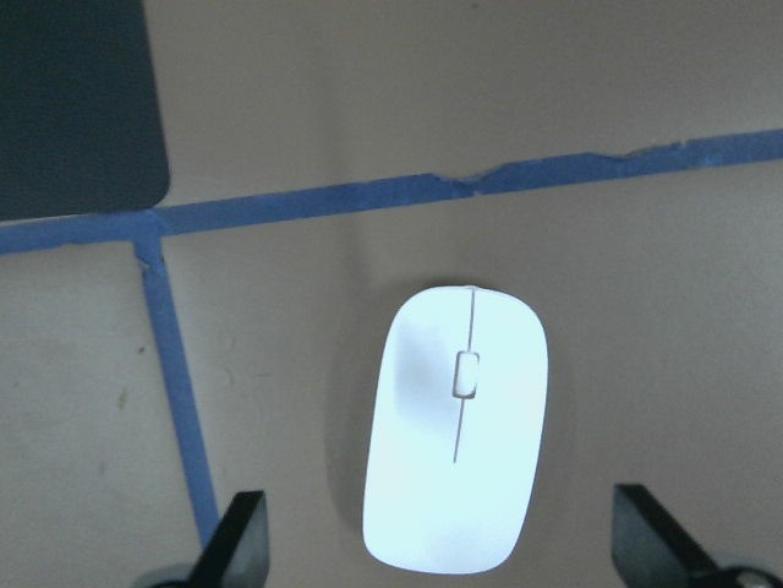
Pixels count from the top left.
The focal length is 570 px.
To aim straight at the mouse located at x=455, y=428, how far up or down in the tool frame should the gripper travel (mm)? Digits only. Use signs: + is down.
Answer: -8
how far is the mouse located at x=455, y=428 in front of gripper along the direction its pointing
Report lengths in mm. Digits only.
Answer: 37
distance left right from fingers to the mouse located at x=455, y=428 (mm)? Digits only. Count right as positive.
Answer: 9
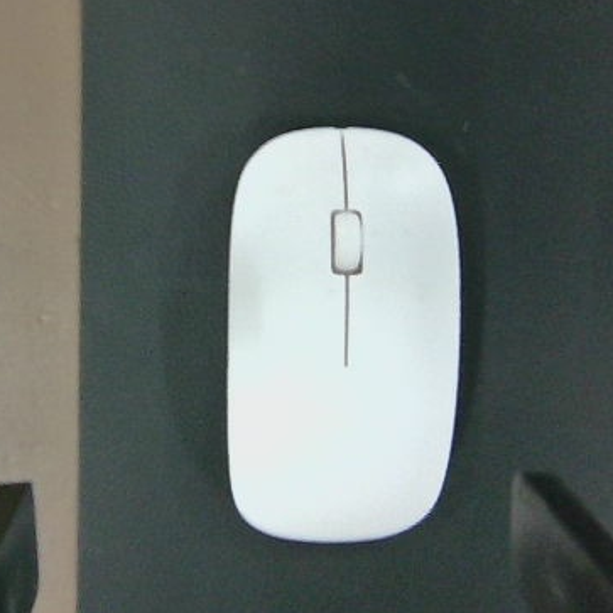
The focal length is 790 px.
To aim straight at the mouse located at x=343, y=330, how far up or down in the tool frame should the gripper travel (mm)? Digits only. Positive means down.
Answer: -24
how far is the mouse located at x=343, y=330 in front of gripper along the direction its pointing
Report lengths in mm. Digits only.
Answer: 38
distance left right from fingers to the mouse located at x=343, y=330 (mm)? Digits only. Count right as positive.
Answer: 21
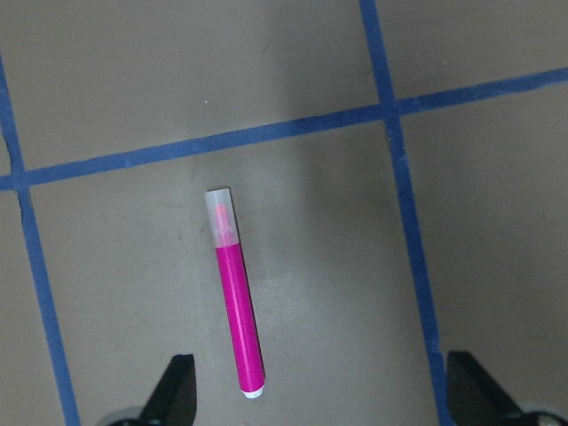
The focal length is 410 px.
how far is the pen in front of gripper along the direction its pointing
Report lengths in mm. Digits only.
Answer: 95
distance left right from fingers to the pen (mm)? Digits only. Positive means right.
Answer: -44
